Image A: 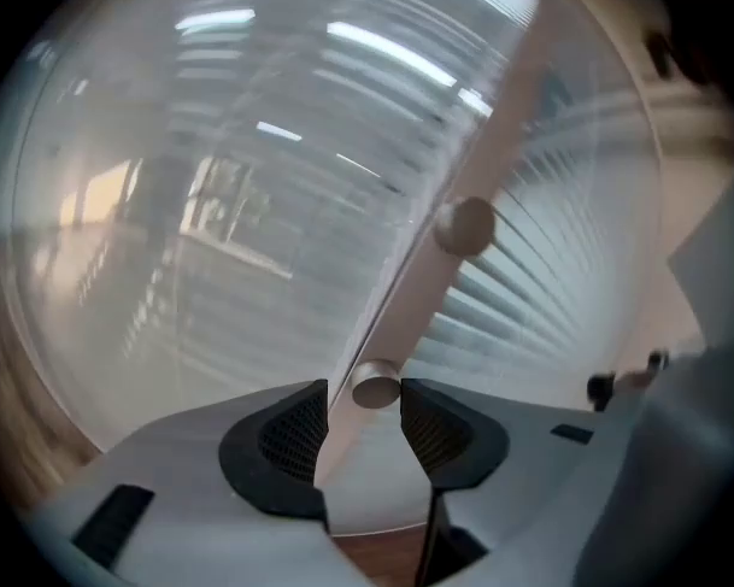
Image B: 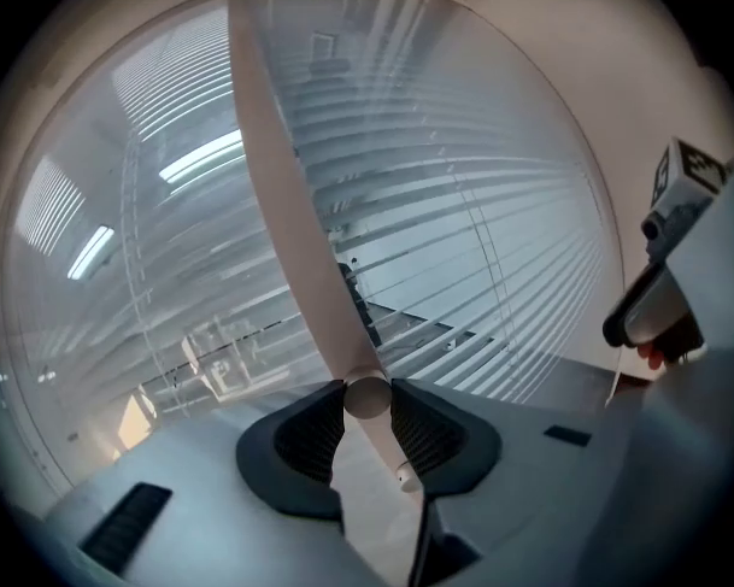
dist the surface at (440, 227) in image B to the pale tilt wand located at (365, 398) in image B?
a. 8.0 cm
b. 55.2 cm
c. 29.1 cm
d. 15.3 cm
d
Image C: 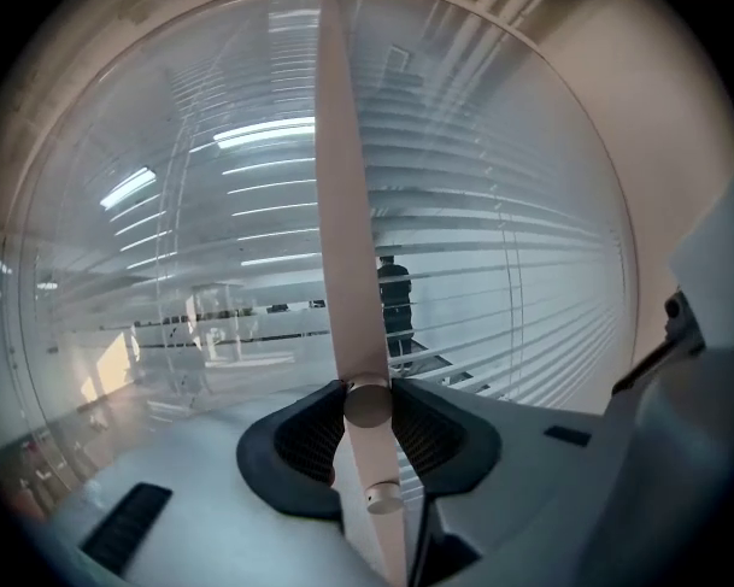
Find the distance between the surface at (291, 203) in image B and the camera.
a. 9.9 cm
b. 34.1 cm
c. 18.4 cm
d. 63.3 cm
a
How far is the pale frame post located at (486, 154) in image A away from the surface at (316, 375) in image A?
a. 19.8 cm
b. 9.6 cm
a
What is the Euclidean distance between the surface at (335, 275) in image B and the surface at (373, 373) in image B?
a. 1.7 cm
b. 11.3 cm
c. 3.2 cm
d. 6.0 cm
d
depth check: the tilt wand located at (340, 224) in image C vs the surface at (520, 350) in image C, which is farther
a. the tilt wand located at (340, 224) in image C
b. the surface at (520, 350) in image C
b
